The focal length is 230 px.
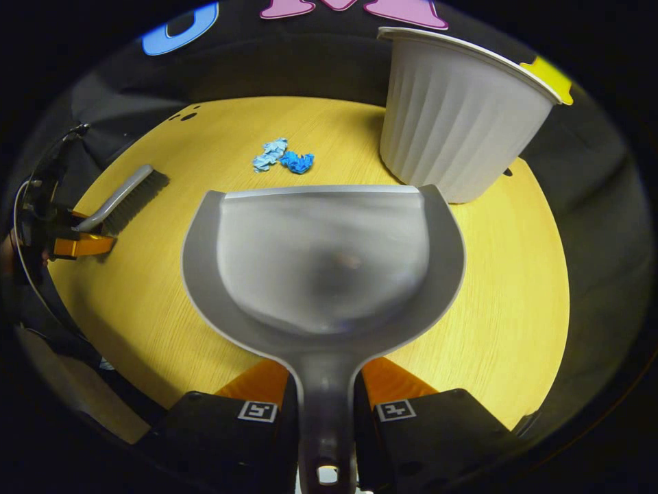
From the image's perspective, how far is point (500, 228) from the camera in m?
0.246

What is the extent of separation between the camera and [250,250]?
176mm

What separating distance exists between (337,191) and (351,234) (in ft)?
0.144

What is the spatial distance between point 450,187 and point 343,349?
230 mm

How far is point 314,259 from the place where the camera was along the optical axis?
6.82 inches

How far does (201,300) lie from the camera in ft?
0.401

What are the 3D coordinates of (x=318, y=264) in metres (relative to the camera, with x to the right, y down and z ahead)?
(-0.008, 0.016, 0.172)

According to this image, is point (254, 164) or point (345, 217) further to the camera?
point (254, 164)

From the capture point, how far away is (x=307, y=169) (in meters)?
0.293

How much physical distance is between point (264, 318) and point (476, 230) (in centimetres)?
27.4

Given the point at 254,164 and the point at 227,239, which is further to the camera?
the point at 254,164

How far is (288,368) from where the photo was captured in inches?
3.94

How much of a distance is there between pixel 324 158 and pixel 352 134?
0.330 ft

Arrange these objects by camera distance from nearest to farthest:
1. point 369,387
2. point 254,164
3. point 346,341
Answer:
1. point 369,387
2. point 346,341
3. point 254,164

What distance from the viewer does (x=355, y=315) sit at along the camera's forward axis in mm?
154

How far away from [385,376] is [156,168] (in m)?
0.514

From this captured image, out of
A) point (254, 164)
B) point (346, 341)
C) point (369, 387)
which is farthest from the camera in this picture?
point (254, 164)

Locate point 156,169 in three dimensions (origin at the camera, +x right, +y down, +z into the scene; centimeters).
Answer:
(-34.8, -18.4, 31.6)

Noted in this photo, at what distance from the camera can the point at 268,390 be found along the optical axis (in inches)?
3.14

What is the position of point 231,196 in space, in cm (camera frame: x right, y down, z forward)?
(-9.4, -5.6, 19.2)

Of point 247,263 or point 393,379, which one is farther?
point 247,263

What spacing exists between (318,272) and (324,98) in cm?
54.4

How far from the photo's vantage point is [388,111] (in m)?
0.222
